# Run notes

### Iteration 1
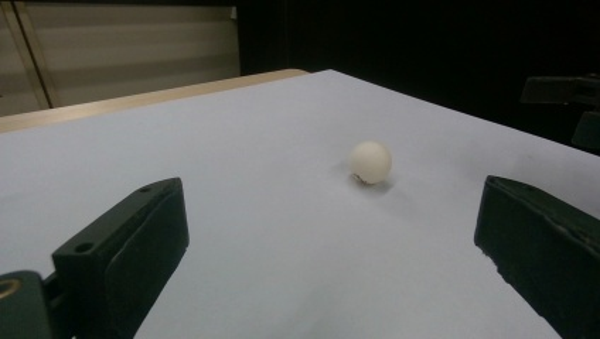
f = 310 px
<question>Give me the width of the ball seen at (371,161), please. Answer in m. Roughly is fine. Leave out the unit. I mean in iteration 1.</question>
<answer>0.04</answer>

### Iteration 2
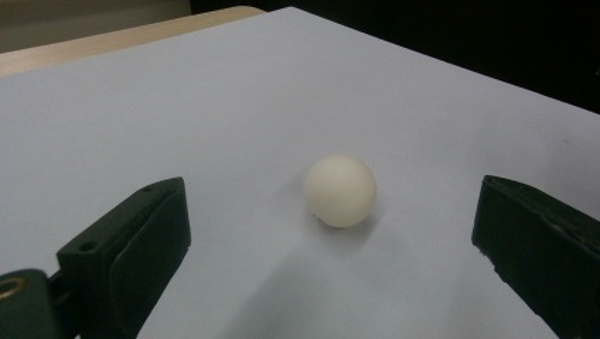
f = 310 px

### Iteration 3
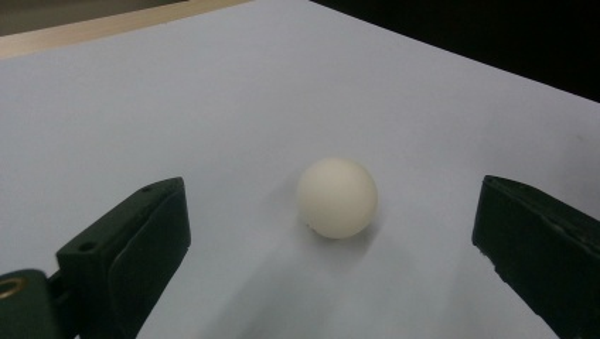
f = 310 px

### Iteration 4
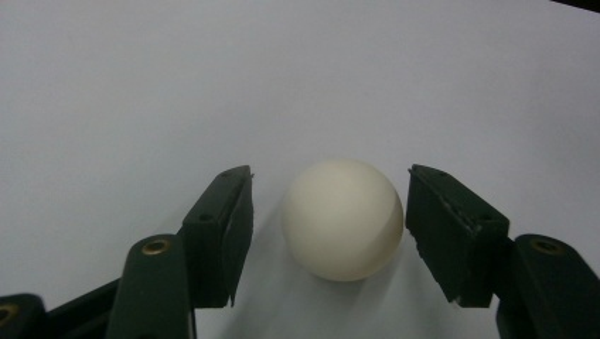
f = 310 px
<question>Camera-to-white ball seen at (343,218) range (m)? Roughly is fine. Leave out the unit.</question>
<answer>0.09</answer>
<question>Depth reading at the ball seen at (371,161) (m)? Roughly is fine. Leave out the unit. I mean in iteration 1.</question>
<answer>0.27</answer>
